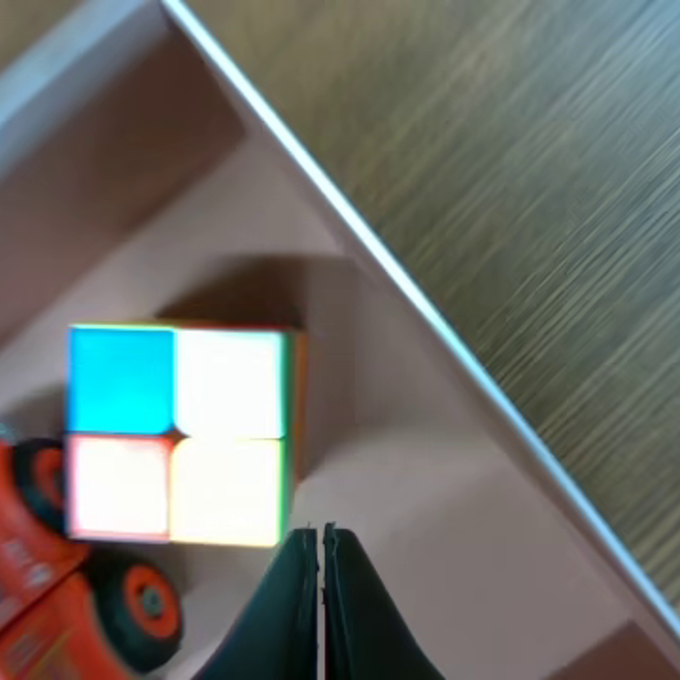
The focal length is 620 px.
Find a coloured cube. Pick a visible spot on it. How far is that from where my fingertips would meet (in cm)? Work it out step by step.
Where the fingertips would meet: at (319, 558), depth ≈ 9.5 cm
Coloured cube: at (184, 393), depth ≈ 13.7 cm
Ahead = object depth − fingertip depth = 13.7 − 9.5 = 4.2 cm
Right of the fingertips ≈ -3.1 cm
Down from the fingertips ≈ -2.2 cm
Straight-line distance = √(ahead² + right² + down²) = √(4.2² + (-3.1)² + (-2.2)²) = 5.7 cm
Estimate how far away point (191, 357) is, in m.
0.137
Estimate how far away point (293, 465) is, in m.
0.162
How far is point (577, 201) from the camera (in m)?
0.179
